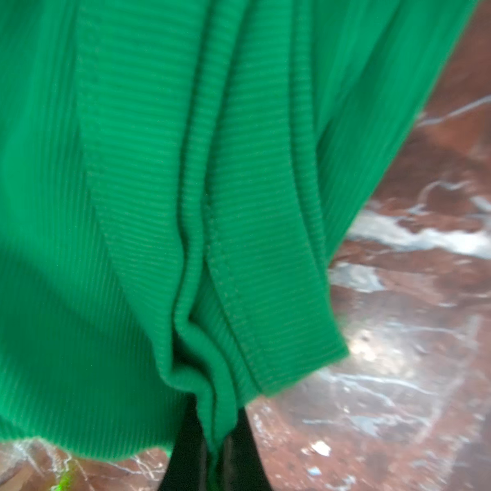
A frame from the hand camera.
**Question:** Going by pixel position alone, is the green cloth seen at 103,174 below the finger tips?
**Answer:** no

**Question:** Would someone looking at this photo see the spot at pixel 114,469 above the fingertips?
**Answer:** no

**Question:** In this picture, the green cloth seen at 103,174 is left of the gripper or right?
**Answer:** left

